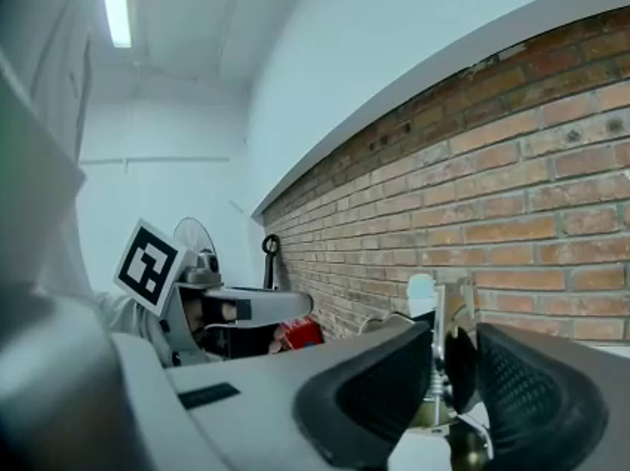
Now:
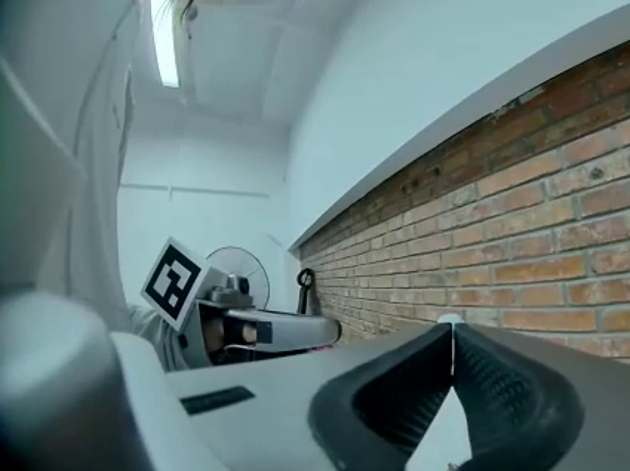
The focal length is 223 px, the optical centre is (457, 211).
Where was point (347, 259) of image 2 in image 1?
[313, 223]
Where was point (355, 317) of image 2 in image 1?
[323, 282]
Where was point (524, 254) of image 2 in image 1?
[495, 213]
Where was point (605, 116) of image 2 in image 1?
[586, 80]
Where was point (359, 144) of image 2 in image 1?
[324, 98]
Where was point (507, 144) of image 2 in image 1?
[483, 101]
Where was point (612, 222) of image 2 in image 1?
[586, 186]
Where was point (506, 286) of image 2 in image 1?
[477, 246]
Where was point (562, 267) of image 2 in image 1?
[533, 227]
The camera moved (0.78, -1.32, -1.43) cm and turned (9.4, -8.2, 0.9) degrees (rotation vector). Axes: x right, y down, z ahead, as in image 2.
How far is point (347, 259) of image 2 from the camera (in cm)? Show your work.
Same point in image 1: (313, 223)
Lens distortion: too large to triangulate
Estimated depth ≈ 122.2 cm
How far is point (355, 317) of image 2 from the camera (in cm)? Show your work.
Same point in image 1: (323, 282)
Lens distortion: too large to triangulate
Estimated depth ≈ 114.5 cm
